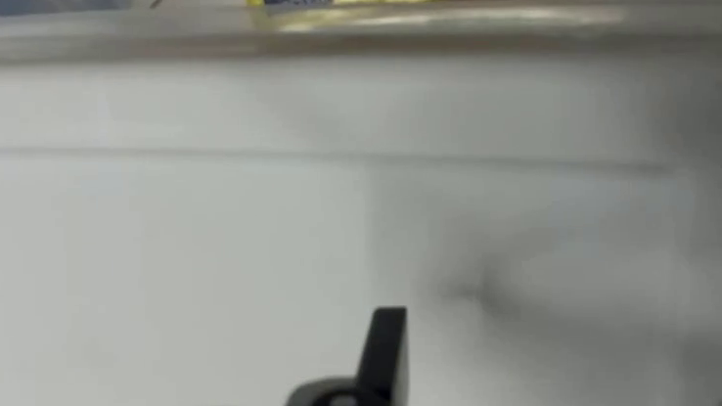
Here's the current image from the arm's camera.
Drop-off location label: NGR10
**Question:** What's the range from the camera to the point at 125,290 in cm? A rough figure will do. Write numbers in words.
**Answer:** twenty centimetres

**Question:** what depth is pixel 26,97 at
(Unit: cm) A rough figure will do. Write numbers in words.
**Answer:** nineteen centimetres

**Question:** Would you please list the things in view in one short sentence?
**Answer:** There is a pale, plain surface with a shiny edge, part of something yellow, and a black gripper part.

**Question:** Nearer to camera: pixel 61,396, or pixel 541,275?
**Answer:** pixel 541,275

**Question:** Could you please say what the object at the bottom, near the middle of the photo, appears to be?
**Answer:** Part of a black gripper

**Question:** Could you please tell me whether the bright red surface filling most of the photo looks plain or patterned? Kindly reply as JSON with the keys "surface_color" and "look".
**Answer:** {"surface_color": "white or light grey, not bright red", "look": "mostly plain, with a faint line and some shadows"}

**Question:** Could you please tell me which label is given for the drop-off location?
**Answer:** NGR10

